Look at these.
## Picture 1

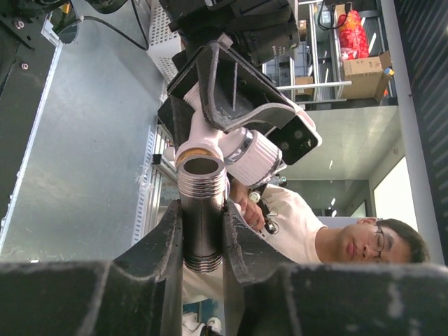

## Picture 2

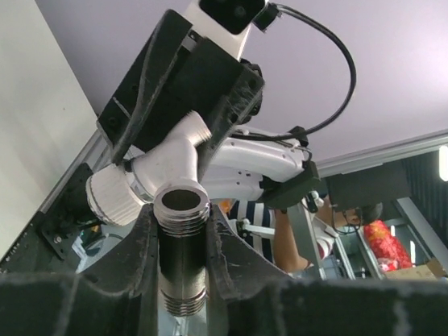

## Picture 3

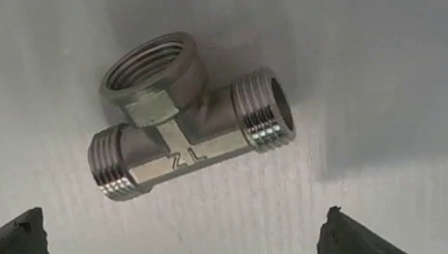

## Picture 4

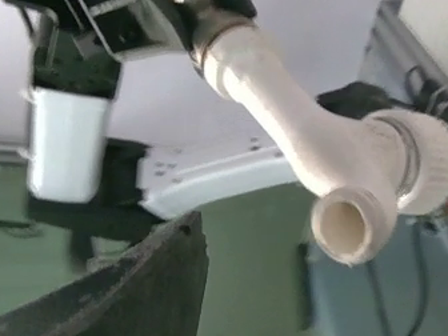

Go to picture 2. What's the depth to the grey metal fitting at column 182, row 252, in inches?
The range from the camera to the grey metal fitting at column 182, row 252 is 4.5 inches.
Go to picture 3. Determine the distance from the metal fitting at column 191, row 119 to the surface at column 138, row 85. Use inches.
The straight-line distance between the metal fitting at column 191, row 119 and the surface at column 138, row 85 is 0.6 inches.
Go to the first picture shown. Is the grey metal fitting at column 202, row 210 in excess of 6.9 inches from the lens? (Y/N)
N.
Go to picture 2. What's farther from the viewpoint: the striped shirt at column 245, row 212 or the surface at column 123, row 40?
As for the striped shirt at column 245, row 212 and the surface at column 123, row 40, the farther away is the striped shirt at column 245, row 212.
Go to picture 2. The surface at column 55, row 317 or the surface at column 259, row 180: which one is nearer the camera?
Between the surface at column 55, row 317 and the surface at column 259, row 180, the lens is nearest to the surface at column 55, row 317.
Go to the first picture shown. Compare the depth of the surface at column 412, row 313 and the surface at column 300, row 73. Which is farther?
Of the surface at column 412, row 313 and the surface at column 300, row 73, the one farther from the camera is the surface at column 300, row 73.
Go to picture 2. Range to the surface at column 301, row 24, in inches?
The range from the camera to the surface at column 301, row 24 is 28.6 inches.
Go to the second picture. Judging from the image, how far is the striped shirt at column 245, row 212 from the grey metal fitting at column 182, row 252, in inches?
Straight-line distance, the striped shirt at column 245, row 212 to the grey metal fitting at column 182, row 252: 66.2 inches.
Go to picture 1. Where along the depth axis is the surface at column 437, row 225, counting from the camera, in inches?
The estimated depth of the surface at column 437, row 225 from the camera is 146.5 inches.
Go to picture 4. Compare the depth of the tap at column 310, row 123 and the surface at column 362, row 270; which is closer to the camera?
In the comparison between the tap at column 310, row 123 and the surface at column 362, row 270, the closer to the camera is the tap at column 310, row 123.
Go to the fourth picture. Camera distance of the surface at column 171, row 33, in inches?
The distance from the camera to the surface at column 171, row 33 comes out to 8.6 inches.
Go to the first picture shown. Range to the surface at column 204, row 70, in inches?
In camera coordinates, the surface at column 204, row 70 has a depth of 8.2 inches.
